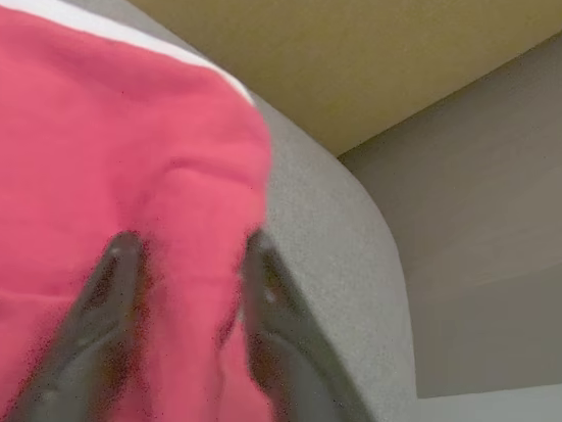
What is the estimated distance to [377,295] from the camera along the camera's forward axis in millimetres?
342

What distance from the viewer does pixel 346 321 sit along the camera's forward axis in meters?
0.30

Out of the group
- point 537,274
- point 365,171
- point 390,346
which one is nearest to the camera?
point 390,346

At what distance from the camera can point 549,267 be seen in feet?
1.20

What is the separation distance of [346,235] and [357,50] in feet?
0.52

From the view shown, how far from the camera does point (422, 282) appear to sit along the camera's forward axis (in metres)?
0.43

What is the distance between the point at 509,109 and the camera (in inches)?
16.86

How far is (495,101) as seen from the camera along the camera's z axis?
0.44 meters

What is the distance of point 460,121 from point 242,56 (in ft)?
0.63

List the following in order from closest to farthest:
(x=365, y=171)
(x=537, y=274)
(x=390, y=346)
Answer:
(x=390, y=346) → (x=537, y=274) → (x=365, y=171)

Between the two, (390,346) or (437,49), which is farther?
(437,49)

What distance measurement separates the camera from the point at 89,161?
146mm

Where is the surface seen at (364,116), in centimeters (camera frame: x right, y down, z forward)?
(7.3, -8.5, 47.6)

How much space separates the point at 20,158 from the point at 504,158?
0.37 metres

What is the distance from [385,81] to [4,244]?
1.212 ft

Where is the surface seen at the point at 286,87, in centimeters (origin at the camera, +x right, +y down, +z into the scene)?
(0.4, -10.7, 44.4)

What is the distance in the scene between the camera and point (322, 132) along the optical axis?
0.49 m

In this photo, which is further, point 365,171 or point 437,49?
point 365,171

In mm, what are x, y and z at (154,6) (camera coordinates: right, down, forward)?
(-99, -162, 384)

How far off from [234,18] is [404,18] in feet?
0.41

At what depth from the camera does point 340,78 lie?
43.5cm
